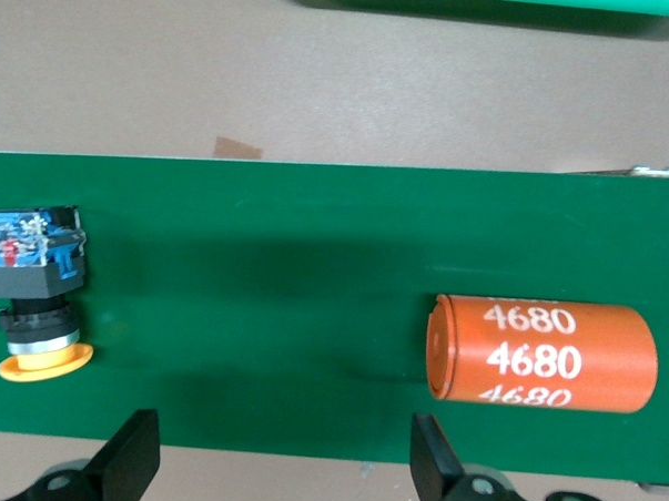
How far is the fingertip position from the green tray at (255, 302) in m? Reply in plain English.
Roughly 0.062 metres.
